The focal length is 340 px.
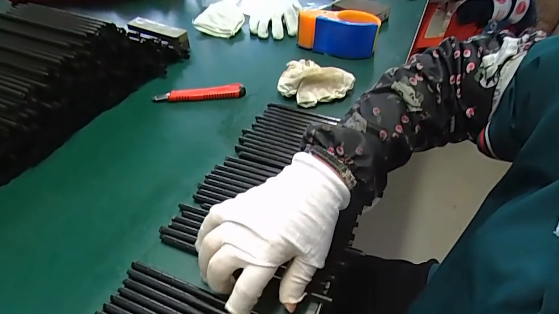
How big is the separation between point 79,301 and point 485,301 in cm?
32.1

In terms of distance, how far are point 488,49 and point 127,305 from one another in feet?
1.25

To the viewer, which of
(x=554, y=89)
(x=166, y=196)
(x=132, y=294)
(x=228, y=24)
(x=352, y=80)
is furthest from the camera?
(x=228, y=24)

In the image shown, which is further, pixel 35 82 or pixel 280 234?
pixel 35 82

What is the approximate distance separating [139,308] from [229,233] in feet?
0.35

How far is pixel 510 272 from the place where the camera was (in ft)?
0.70

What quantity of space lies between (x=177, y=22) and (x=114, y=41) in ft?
1.49

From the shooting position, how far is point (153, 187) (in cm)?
38.8

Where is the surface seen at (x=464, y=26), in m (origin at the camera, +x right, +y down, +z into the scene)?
(0.899, -0.635, 1.637)

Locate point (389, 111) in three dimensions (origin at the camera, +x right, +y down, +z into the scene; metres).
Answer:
(0.099, -0.041, 0.303)

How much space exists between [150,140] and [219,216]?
0.21 meters

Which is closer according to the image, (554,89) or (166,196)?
(554,89)

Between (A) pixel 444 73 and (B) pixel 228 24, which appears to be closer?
(A) pixel 444 73

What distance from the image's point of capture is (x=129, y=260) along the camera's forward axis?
324mm

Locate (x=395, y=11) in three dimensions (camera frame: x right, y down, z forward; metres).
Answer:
(0.258, -0.323, 0.746)

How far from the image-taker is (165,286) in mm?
301

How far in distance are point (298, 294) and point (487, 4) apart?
1.84m

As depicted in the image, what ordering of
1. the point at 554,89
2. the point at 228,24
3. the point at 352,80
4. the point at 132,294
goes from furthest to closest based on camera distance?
1. the point at 228,24
2. the point at 352,80
3. the point at 132,294
4. the point at 554,89

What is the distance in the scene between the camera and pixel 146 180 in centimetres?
39.5

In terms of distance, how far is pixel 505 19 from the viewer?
5.349 feet

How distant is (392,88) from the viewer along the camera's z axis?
1.007ft

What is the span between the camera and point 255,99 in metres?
0.51

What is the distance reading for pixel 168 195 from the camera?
0.38 meters
